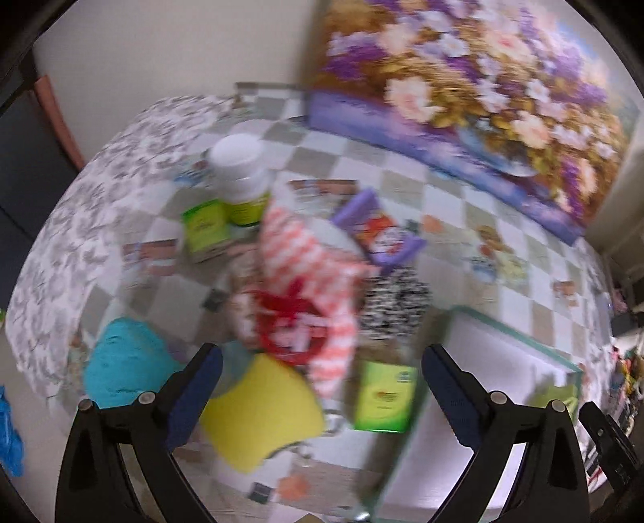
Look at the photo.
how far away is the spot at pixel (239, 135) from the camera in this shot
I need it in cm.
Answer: Around 20.3 centimeters.
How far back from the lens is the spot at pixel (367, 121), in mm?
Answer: Roughly 338 millimeters.
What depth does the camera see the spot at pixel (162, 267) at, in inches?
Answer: Around 9.6 inches.
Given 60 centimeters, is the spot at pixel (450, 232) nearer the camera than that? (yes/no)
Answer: yes
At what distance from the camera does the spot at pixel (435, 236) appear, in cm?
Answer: Its depth is about 28.9 centimeters.
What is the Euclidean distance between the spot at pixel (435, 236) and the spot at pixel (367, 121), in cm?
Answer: Somewhere around 20.5 centimeters.
